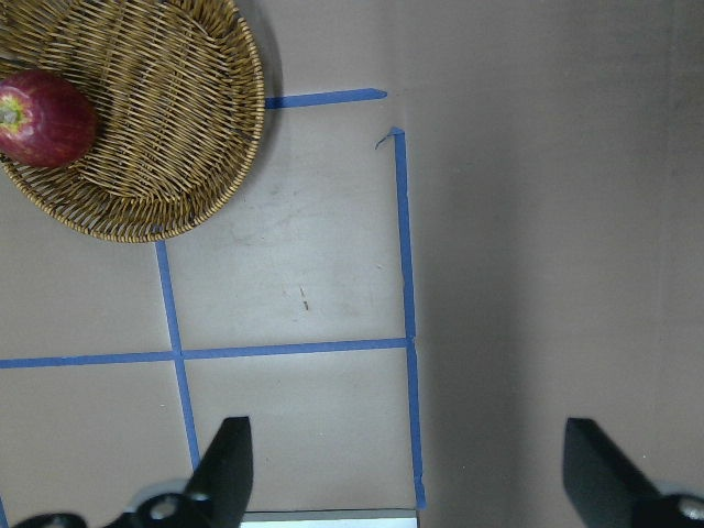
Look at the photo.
I'm wondering how far the surface at (532,287) is from the surface at (395,310). In mm, please. Digits only. Answer: 134
The surface at (432,130): less than 1000 mm from camera? Answer: Yes
does the surface at (594,197) sit closer to the lens than the surface at (584,443) does Answer: No
Could you work out the distance between the surface at (417,309) and the surface at (364,498) in mm? Digits only. Answer: 227
